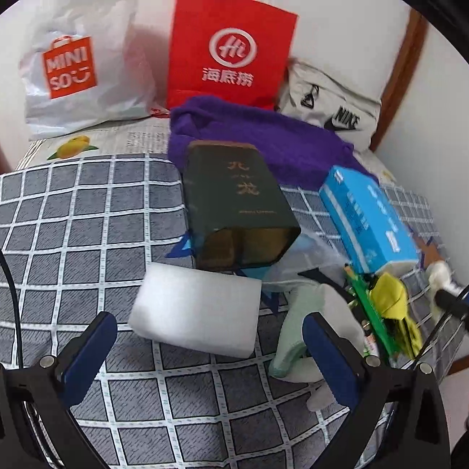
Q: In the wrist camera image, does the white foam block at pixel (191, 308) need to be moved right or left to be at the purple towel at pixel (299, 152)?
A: right
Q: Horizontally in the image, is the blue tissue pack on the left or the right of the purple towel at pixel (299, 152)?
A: right
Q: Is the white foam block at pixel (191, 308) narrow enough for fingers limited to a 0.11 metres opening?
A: yep
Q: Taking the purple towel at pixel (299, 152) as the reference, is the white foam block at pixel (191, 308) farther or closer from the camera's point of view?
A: closer
